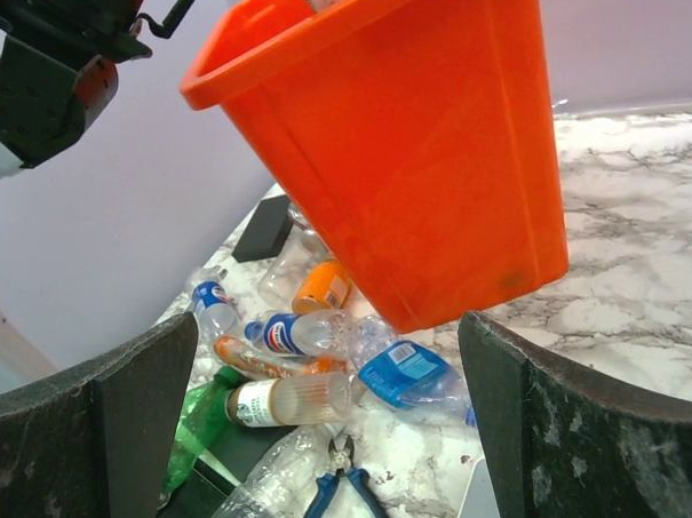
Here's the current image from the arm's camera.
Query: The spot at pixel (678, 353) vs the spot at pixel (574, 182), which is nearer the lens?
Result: the spot at pixel (678, 353)
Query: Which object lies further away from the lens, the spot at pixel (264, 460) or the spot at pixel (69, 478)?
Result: the spot at pixel (264, 460)
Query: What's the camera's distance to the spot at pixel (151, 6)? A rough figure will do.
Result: 839 millimeters
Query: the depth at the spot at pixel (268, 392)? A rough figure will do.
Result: 498 millimeters
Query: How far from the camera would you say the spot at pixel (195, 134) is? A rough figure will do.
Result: 932 millimeters
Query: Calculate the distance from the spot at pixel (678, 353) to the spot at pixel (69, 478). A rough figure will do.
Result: 492 millimeters
